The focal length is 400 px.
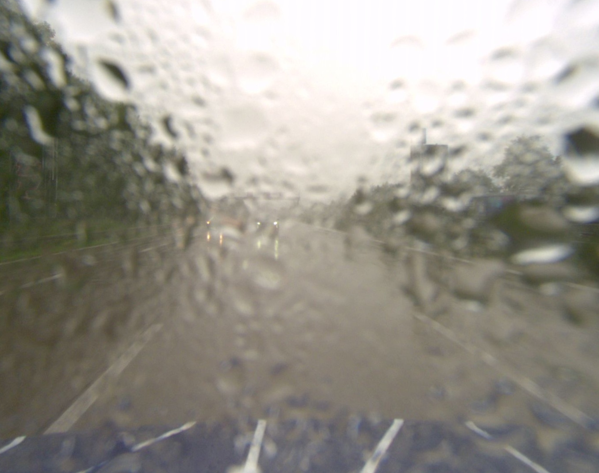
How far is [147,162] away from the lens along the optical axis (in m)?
58.2

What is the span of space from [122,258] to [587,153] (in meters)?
46.7

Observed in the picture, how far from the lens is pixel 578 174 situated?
42255mm

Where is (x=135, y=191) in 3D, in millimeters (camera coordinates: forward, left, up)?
(41020, 17602, 4772)

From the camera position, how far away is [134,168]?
60.3m

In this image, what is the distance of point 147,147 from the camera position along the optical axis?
2314 inches

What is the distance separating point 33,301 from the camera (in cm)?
790

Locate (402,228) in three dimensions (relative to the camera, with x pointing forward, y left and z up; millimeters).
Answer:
(23400, -5603, 487)

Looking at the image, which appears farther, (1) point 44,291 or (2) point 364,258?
(2) point 364,258

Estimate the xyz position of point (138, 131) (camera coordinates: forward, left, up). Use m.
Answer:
(59.69, 25.34, 16.29)

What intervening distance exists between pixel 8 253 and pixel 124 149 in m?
36.5

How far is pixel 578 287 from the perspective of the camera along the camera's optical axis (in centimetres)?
948

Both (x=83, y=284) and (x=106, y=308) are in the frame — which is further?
(x=83, y=284)

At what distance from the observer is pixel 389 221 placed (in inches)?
985

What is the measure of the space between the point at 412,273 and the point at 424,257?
160 inches

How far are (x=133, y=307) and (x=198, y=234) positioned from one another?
87.7 feet

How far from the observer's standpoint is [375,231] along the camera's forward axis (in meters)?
26.9

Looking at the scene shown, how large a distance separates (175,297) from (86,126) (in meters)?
40.2

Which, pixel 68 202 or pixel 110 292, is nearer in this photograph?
pixel 110 292

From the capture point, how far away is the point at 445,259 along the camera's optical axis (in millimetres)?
14970

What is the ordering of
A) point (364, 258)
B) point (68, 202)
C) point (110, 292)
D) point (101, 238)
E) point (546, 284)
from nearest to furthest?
point (110, 292), point (546, 284), point (364, 258), point (101, 238), point (68, 202)

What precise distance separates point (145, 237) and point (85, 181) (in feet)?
21.1

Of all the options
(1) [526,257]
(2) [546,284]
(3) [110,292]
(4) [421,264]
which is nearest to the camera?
(3) [110,292]
